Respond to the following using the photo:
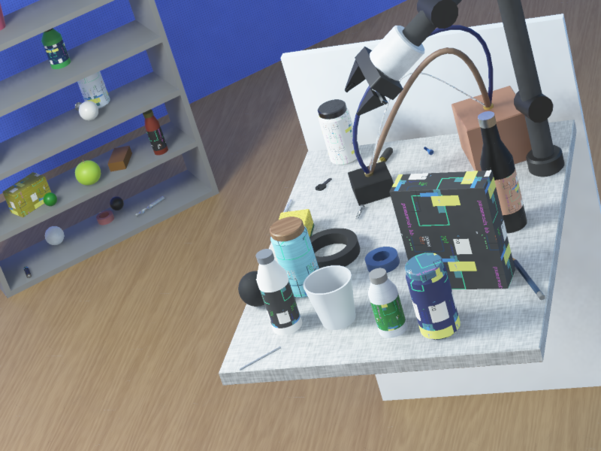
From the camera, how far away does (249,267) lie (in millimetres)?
4432

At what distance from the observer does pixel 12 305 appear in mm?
4593

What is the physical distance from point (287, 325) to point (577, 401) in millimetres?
1020

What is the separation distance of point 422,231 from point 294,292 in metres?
0.289

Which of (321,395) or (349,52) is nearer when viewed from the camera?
(349,52)

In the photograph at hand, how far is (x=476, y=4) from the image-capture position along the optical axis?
5.480 m

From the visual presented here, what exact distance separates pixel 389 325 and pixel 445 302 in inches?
4.65

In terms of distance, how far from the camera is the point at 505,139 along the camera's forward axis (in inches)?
121.73

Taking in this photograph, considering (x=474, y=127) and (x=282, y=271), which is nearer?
(x=282, y=271)

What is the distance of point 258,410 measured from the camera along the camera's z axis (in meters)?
3.873

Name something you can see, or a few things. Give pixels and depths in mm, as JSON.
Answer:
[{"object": "bottle", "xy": [277, 295], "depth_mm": 2793}]

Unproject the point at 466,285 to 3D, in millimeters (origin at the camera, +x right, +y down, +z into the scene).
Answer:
(290, 104, 2803)

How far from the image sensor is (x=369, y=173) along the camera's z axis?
3.146 m

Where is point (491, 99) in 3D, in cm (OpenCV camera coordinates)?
(37.0, -24.3, 311.0)

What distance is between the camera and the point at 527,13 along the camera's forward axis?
5.318 m

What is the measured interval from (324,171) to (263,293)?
559 millimetres

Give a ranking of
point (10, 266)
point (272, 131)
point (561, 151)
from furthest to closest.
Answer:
point (272, 131), point (10, 266), point (561, 151)

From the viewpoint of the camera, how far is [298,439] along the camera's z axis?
3.737 m
